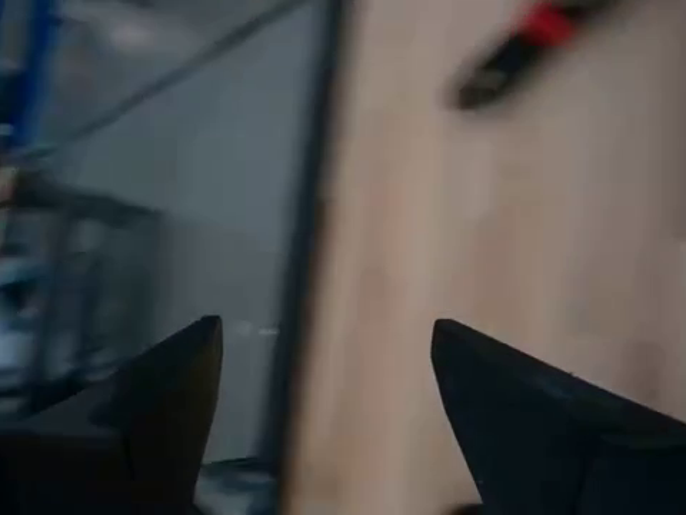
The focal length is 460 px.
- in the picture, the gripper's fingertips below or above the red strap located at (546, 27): below
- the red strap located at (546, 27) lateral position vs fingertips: right by 0.138 m
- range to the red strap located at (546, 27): 0.271 m
